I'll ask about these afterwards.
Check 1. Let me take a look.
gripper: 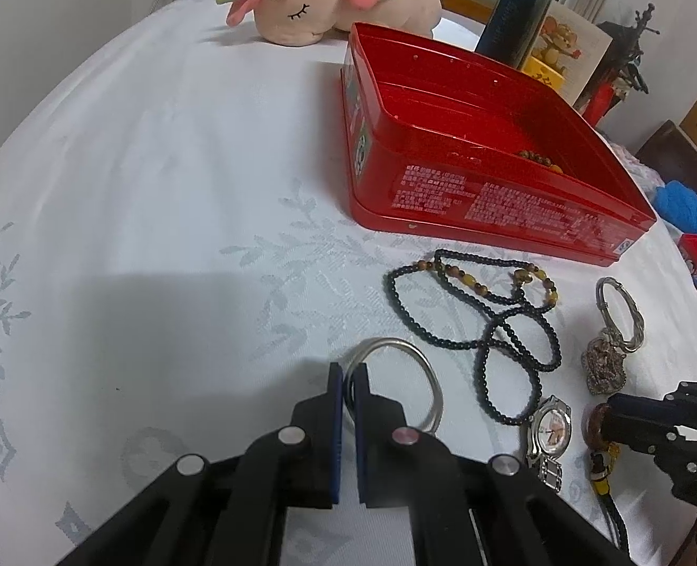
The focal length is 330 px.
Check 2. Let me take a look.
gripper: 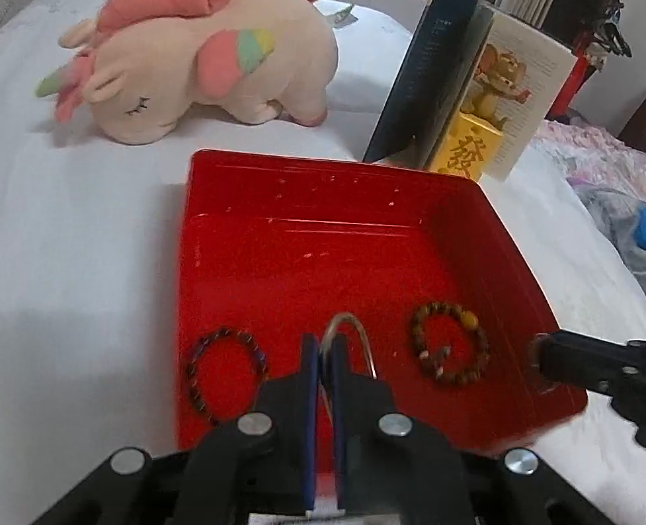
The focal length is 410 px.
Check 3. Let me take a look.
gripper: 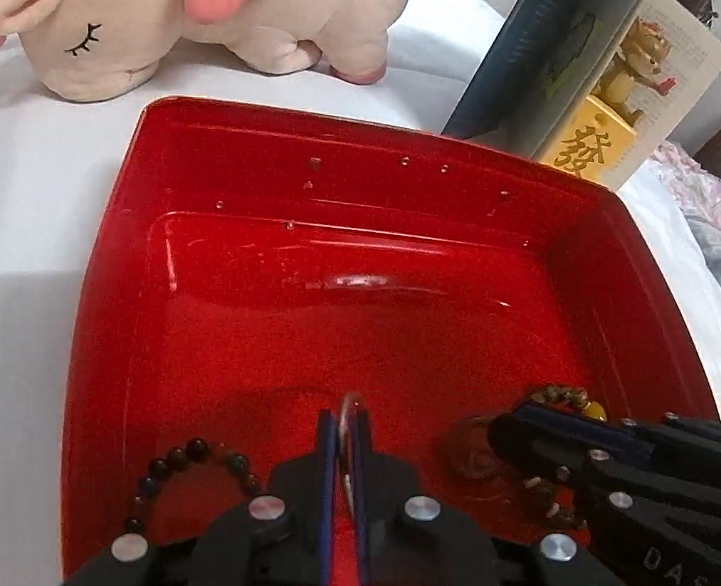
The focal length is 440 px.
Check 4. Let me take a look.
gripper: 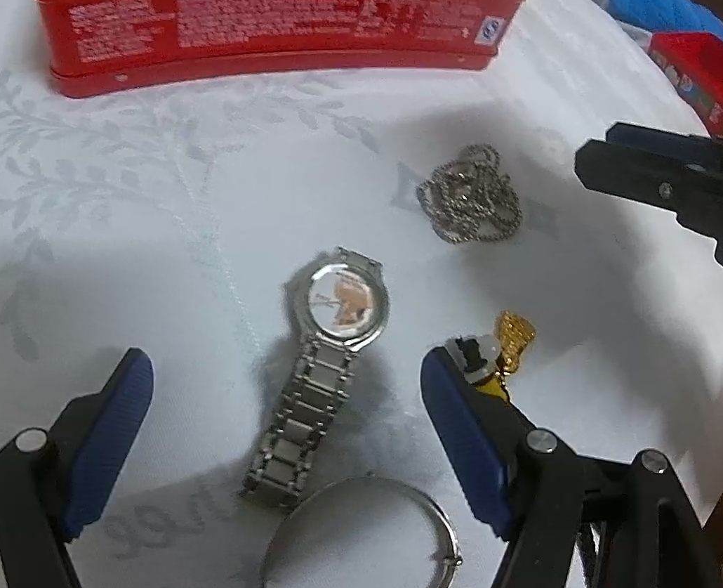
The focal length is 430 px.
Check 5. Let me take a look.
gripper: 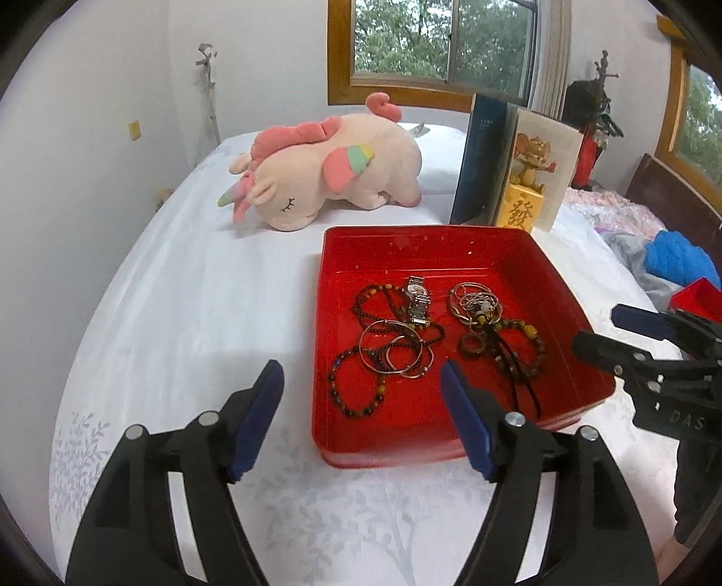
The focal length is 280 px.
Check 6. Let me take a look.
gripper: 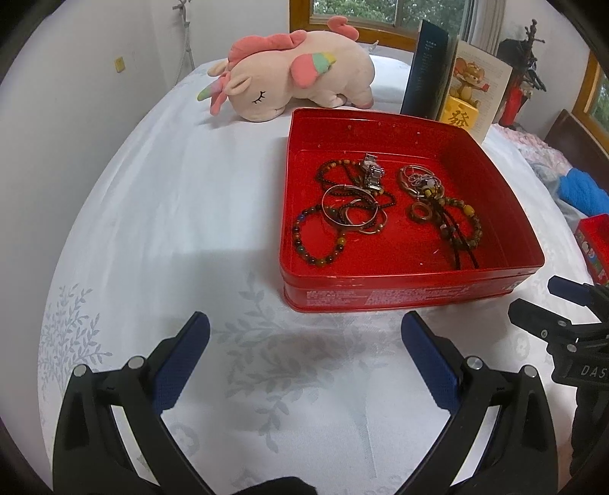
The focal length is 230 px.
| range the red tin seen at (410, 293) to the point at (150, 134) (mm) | 548 |
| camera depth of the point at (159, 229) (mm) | 240 |
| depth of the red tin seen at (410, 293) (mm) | 155 |
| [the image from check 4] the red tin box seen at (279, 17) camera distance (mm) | 154 |
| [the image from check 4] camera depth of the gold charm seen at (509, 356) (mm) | 155 |
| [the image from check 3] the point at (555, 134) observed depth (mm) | 263 |
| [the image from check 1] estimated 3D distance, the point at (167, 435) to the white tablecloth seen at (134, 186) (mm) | 153 |
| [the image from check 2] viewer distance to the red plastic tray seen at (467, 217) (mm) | 351 |
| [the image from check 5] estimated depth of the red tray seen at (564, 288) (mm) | 233 |
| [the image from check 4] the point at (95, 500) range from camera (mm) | 68 |
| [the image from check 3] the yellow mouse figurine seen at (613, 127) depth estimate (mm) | 288 |
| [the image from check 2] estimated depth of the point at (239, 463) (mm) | 69 |
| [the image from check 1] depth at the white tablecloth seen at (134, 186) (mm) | 168 |
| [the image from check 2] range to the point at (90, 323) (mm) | 239 |
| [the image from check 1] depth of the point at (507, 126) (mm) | 318 |
